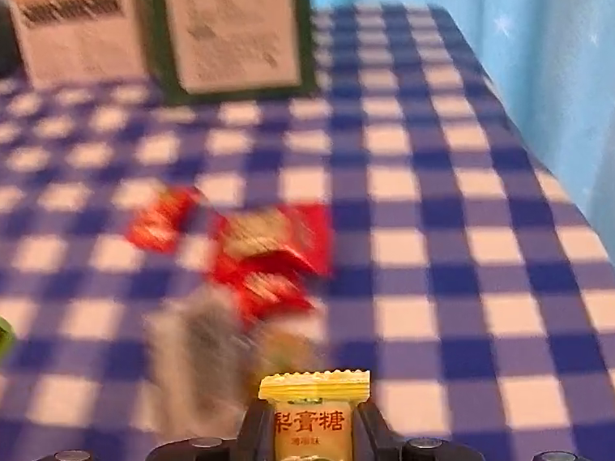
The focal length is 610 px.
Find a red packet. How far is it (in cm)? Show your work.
Location: (158, 228)
Edge pixels: (146, 249), (176, 187)
Apparent span = sqrt((176 - 146)**2 + (249 - 187)**2) = 69 px
Physical span ~ 4.2 cm
Distance = focal length * physical span / apparent span = 610 * 4.2 / 69 = 37.1 cm
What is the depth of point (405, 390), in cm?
26.9
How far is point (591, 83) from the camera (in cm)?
69.4
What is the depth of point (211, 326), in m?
0.266
